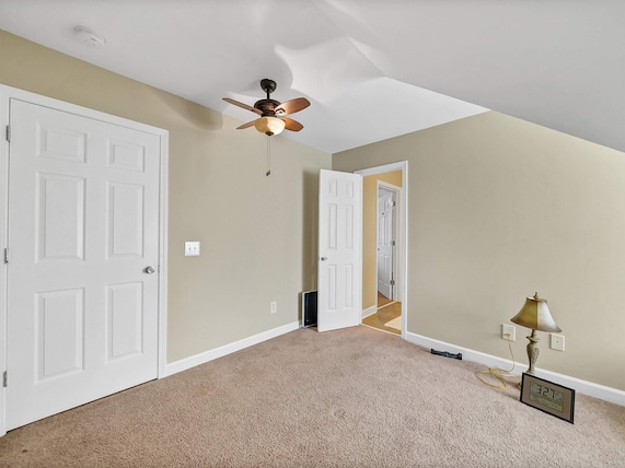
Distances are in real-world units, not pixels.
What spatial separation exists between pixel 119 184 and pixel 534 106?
8.88ft

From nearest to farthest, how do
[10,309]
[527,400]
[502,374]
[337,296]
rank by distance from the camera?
[10,309]
[527,400]
[502,374]
[337,296]

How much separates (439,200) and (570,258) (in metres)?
1.15

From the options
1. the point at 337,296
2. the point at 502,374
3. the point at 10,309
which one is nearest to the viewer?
the point at 10,309

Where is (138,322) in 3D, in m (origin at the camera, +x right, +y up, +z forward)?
(-1.40, -0.71, 2.08)

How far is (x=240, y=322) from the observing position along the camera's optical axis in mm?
2773

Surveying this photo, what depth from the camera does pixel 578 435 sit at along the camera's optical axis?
1564 millimetres

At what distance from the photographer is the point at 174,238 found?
228cm

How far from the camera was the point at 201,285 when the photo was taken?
247 cm

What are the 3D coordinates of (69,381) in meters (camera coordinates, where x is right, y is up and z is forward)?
(-1.67, -1.01, 1.77)

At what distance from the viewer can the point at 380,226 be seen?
544cm

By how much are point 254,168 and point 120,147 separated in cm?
123

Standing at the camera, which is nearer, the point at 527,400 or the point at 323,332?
the point at 527,400

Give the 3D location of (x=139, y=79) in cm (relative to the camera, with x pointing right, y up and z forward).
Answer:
(-138, 124, 206)

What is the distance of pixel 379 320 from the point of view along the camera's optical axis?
12.5 feet

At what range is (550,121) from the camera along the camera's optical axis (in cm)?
141

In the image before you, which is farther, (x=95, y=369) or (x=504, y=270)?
(x=504, y=270)

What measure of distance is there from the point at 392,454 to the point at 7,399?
230cm

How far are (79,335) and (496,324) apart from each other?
11.2 ft

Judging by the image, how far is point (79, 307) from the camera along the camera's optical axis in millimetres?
1822

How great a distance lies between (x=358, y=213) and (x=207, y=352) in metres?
2.46

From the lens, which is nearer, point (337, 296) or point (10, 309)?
point (10, 309)

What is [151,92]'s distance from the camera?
2.16m
